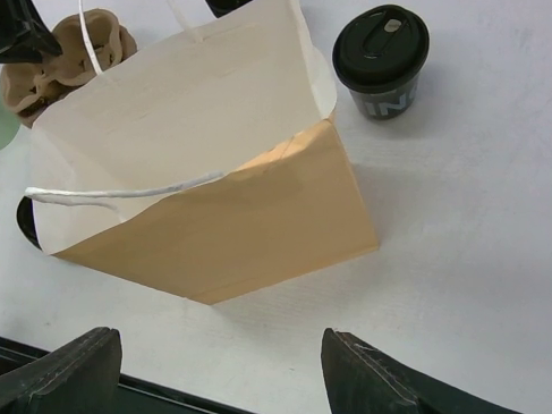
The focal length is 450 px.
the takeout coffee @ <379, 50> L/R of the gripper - right
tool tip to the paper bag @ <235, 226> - 18cm
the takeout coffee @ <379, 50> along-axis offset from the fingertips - 34cm
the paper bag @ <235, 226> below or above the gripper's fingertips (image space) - above
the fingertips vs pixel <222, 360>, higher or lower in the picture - higher
